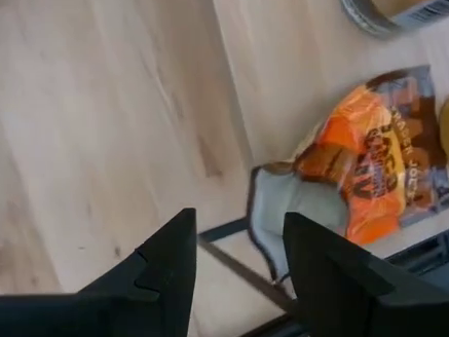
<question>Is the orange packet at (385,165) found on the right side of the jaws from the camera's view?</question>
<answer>yes</answer>
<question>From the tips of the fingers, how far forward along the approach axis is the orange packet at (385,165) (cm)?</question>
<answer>5.8 centimetres</answer>
